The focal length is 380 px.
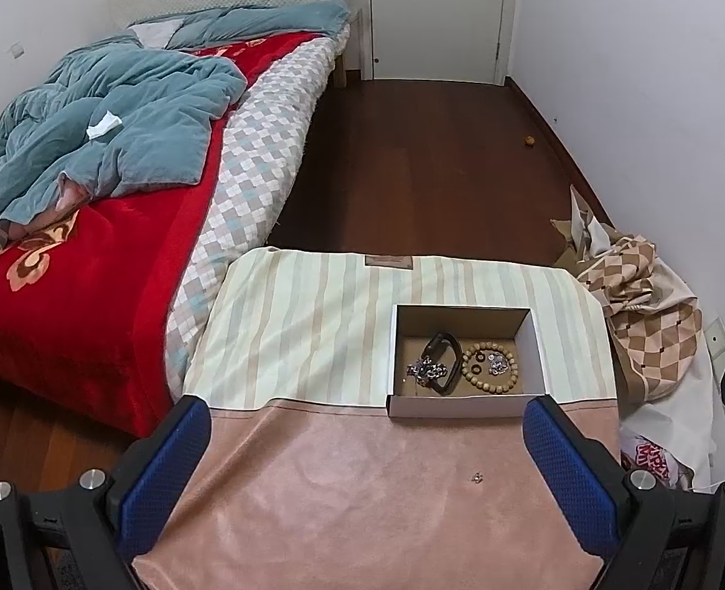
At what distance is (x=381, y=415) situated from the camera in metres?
0.445

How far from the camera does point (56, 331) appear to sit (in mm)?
481

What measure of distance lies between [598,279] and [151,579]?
100.3 centimetres

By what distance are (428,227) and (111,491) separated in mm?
1302

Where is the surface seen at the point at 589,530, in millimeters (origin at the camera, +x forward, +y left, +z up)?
(66, -54, -56)

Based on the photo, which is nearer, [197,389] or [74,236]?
[197,389]

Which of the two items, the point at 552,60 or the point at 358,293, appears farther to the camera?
the point at 552,60

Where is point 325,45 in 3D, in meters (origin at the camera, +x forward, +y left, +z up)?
(1.319, 0.155, 1.021)

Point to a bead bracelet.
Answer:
(488, 367)

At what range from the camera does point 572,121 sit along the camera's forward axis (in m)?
1.386

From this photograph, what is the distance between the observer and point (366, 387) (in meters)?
0.468

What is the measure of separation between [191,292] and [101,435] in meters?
0.687

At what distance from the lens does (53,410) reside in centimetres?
85.9

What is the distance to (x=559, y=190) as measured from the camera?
1.425 meters

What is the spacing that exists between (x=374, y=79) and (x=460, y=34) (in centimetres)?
63.0

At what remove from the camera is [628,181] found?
3.399 ft

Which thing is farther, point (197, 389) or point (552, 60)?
point (552, 60)

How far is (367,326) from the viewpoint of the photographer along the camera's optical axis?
1.686 feet
